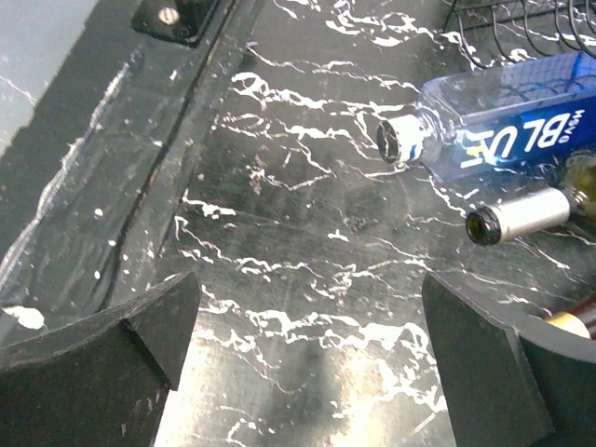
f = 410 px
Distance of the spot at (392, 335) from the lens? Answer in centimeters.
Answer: The camera is 30.2 cm from the spot at (392, 335).
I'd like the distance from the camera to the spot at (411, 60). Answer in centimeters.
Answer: Roughly 40.9 cm from the viewpoint.
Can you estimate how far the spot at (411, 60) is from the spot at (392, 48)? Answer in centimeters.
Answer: approx 2.3 cm
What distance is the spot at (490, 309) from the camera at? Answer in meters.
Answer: It's 0.099 m away.
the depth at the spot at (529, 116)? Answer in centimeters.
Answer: Roughly 28.7 cm from the viewpoint.
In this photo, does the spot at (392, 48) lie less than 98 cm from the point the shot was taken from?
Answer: Yes
